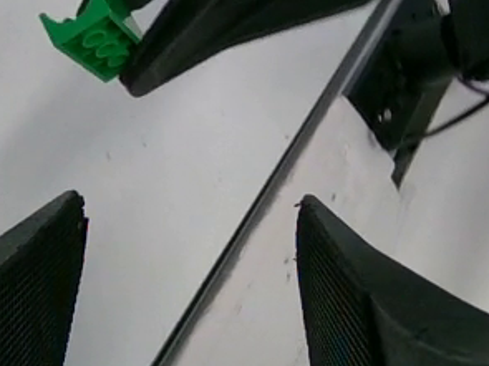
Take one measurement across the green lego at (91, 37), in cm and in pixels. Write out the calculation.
True size ≈ 1.8 cm
Edge pixels: (65, 54), (128, 15)
Apparent size = √((128 − 65)² + (54 − 15)²) = 74 px
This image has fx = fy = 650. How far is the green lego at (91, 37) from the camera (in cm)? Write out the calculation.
Distance from the camera = focal length × true size / apparent size = 650 × 1.8 / 74 = 15.8 cm
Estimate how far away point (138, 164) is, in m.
0.439
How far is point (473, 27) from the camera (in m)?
0.544
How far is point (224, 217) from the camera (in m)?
0.473
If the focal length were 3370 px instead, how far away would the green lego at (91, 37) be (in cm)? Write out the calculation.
Distance from the camera = focal length × true size / apparent size = 3370 × 1.8 / 74 = 82.0 cm
